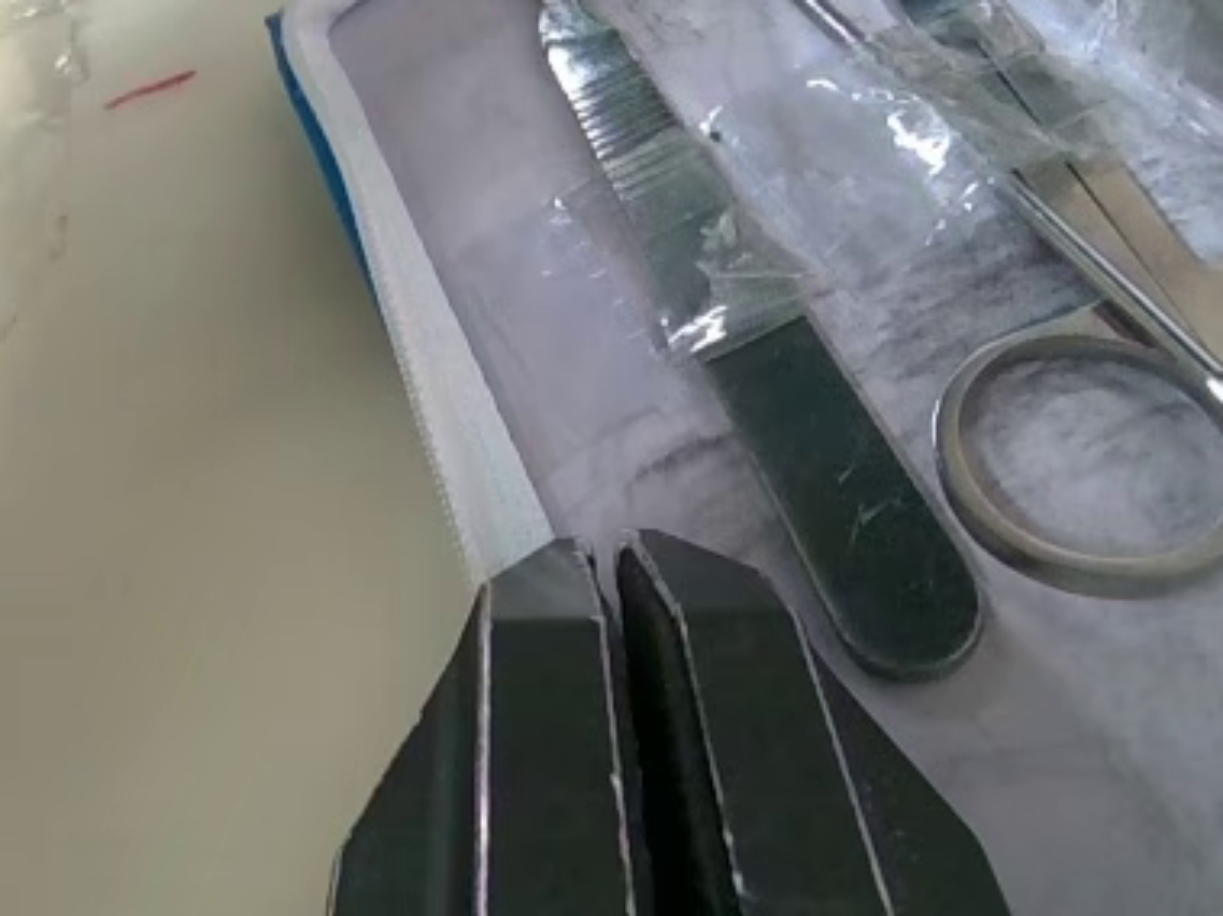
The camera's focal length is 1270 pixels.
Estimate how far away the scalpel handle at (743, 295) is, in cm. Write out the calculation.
True size ≈ 1.4 cm
Opposite edges: (666, 340), (789, 269)
Size in the image = √((789 − 666)² + (340 − 269)²) = 142 px
Depth = focal length × true size / size in the image = 1270 × 1.4 / 142 = 12.5 cm
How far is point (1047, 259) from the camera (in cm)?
11.5
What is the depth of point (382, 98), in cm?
15.9
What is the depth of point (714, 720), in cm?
6.9
